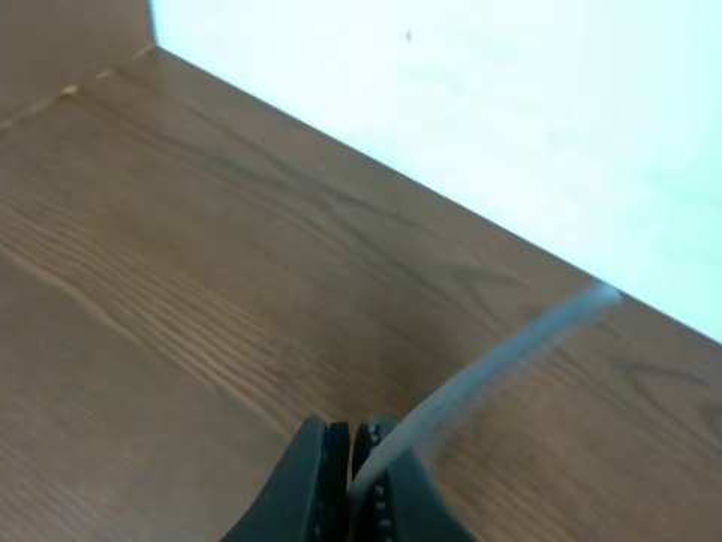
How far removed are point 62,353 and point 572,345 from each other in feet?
1.62

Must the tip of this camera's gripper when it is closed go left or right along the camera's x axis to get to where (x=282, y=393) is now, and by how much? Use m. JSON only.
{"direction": "left", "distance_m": 0.068}

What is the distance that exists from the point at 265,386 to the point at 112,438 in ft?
0.42

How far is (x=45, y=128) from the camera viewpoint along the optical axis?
0.55 meters

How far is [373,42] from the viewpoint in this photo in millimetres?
511

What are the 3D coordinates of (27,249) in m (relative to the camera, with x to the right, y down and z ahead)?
(-0.321, -0.021, 0.461)

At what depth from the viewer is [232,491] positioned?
1.247 ft

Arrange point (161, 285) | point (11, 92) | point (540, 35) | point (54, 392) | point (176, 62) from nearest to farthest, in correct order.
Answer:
point (54, 392)
point (540, 35)
point (161, 285)
point (11, 92)
point (176, 62)

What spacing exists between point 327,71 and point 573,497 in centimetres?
50.3

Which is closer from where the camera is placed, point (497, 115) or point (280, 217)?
point (497, 115)

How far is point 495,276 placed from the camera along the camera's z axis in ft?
1.82

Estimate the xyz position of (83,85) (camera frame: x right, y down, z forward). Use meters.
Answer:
(-0.346, -0.231, 0.597)

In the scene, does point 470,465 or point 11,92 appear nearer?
point 470,465

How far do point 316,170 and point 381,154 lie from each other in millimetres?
82

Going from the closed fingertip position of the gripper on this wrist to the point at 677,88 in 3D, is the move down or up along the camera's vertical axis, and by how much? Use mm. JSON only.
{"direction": "up", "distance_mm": 186}

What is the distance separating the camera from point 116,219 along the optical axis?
19.70 inches

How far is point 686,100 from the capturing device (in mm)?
411

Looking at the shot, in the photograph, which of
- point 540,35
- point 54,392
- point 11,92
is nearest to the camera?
point 54,392

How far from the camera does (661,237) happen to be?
49.8cm

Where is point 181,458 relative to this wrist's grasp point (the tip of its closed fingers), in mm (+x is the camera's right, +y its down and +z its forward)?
(-141, 116, 291)

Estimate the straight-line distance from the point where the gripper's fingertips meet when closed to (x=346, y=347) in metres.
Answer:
0.38

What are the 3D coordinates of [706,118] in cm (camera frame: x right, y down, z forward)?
(29.0, -12.8, 41.2)

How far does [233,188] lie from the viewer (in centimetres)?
55.4

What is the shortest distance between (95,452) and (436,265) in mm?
370

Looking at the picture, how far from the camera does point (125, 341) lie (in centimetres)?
43.0

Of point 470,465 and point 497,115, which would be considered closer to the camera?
point 470,465

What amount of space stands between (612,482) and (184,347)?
410 millimetres
